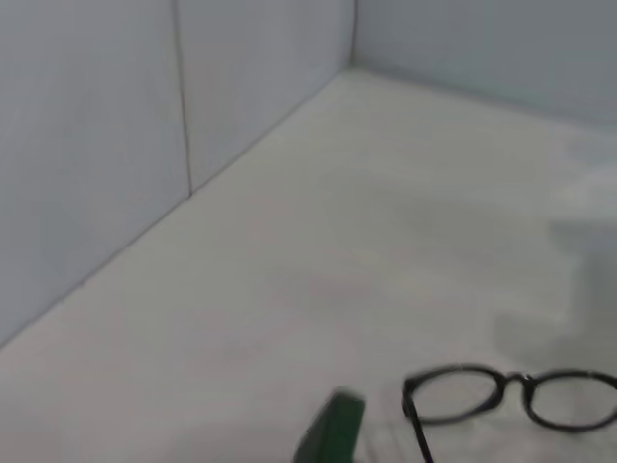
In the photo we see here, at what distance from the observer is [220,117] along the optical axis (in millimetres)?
544

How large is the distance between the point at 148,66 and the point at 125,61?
0.086 feet

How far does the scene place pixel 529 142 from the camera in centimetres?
66.1

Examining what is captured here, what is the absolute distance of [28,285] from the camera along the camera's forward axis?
1.290 feet

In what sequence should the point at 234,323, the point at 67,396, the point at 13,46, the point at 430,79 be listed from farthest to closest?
the point at 430,79 > the point at 234,323 > the point at 67,396 > the point at 13,46

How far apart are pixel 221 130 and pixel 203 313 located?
19.9 cm

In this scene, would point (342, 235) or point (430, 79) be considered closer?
point (342, 235)

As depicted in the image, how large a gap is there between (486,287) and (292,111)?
32.3 cm

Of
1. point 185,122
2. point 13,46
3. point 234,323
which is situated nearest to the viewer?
point 13,46

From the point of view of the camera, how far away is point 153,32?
1.381ft

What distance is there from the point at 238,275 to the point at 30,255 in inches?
5.94

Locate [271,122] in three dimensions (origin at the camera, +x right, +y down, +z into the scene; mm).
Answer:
(-34, -124, 649)

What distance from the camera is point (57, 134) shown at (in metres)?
0.37

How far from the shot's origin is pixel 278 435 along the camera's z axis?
1.177 feet

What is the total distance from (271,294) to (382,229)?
0.13 m

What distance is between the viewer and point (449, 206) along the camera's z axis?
557 mm

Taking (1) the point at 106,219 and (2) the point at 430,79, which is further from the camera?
(2) the point at 430,79

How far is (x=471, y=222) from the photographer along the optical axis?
54.0 cm

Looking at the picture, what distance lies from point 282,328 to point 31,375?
0.17 meters

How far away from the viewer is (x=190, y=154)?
518 mm

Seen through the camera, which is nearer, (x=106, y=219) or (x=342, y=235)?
(x=106, y=219)

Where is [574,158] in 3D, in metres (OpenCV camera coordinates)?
(0.293, -0.081, 0.638)

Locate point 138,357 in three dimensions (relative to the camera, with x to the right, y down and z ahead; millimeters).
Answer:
(-110, 83, 397)
